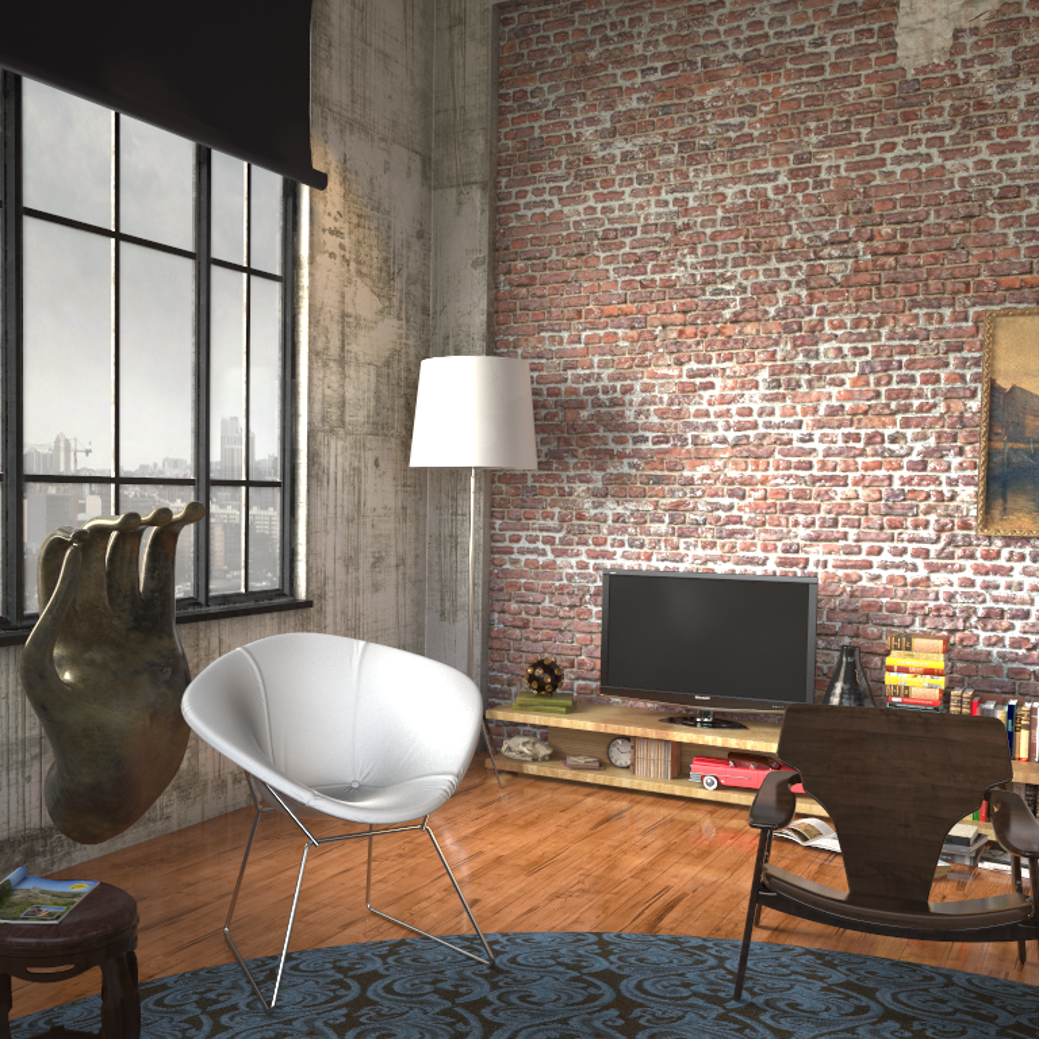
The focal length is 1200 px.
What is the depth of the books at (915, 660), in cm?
572.9
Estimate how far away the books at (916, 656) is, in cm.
573.3
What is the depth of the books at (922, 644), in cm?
573.8
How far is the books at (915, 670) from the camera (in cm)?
573.5
